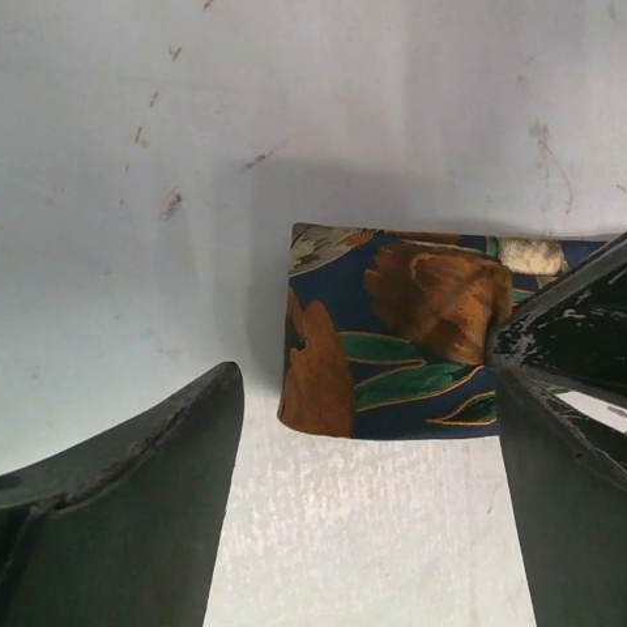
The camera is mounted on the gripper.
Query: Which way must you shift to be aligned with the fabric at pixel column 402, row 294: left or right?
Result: right
